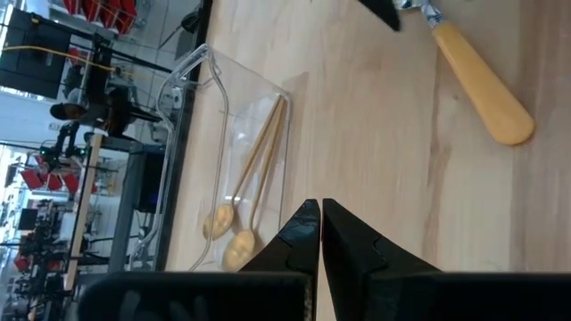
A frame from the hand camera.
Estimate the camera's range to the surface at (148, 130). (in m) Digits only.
3.250
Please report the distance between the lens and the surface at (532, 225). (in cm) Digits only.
14.9
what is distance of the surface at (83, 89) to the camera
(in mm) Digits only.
2476
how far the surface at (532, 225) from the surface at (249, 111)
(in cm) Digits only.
33.1
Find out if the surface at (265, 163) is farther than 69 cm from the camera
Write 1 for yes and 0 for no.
0
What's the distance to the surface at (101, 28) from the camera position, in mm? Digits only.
4971
